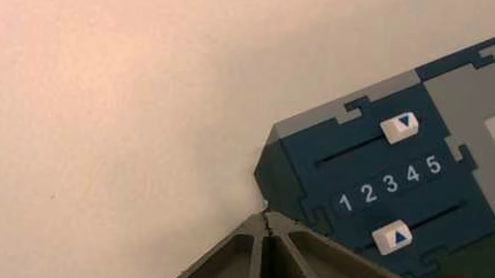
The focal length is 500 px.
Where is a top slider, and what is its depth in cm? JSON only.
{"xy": [400, 128], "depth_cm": 28.8}
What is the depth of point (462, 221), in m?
0.29
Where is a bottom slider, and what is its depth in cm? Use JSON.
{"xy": [393, 236], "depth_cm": 27.0}
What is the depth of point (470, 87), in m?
0.31
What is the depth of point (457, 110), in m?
0.31
